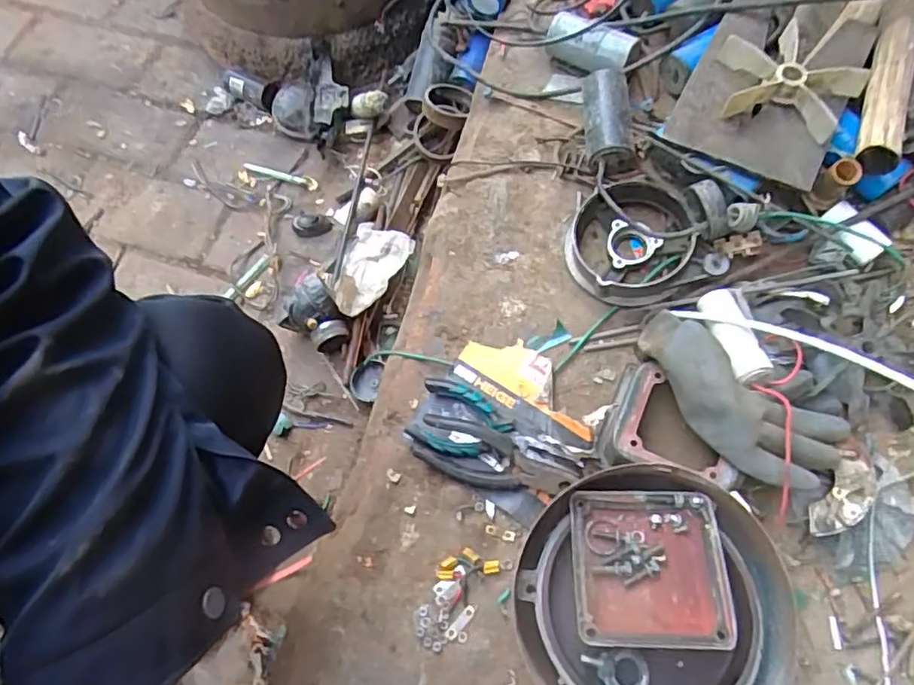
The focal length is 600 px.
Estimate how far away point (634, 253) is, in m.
0.585
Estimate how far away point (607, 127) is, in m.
0.630
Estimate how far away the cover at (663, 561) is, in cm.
44.7
